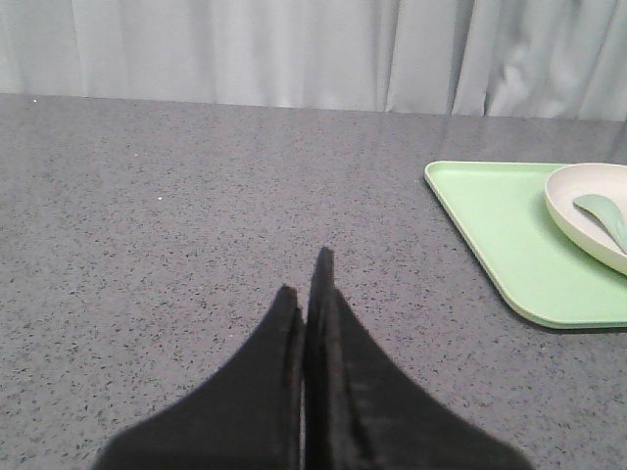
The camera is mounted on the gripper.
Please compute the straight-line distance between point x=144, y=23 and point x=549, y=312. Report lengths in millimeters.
596 mm.
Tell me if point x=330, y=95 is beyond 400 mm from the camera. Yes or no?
Yes.
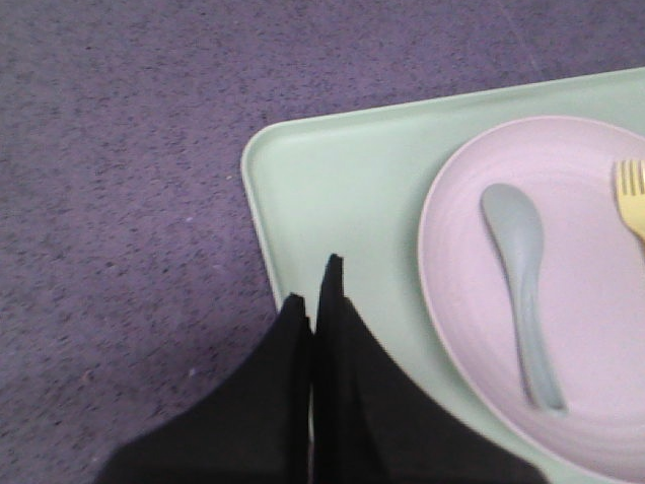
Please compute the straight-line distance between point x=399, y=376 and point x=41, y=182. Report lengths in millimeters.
289 mm.
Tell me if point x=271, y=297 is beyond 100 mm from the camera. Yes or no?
Yes.
